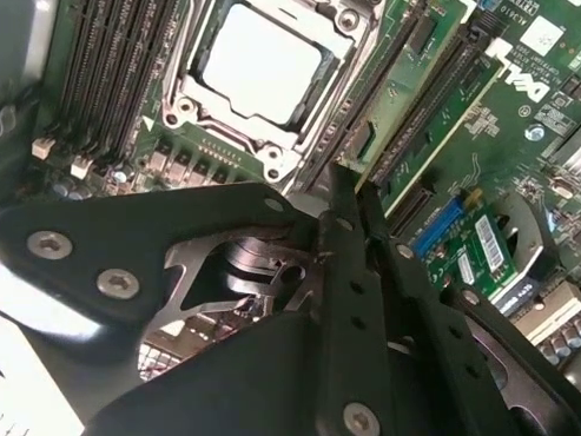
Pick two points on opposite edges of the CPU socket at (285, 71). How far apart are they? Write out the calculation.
True size ≈ 7.6 cm
Opposite edges: (181, 35), (346, 92)
Size in the image = sqrt((346 - 181)^2 + (92 - 35)^2) = 175 px
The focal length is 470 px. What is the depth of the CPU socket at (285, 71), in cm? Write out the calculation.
Distance = focal length * true size / size in the image = 470 * 7.6 / 175 = 20.4 cm
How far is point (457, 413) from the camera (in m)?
0.076
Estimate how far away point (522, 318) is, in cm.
26.5
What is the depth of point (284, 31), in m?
0.193
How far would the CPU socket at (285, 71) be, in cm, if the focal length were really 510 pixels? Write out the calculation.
Distance = focal length * true size / size in the image = 510 * 7.6 / 175 = 22.1 cm
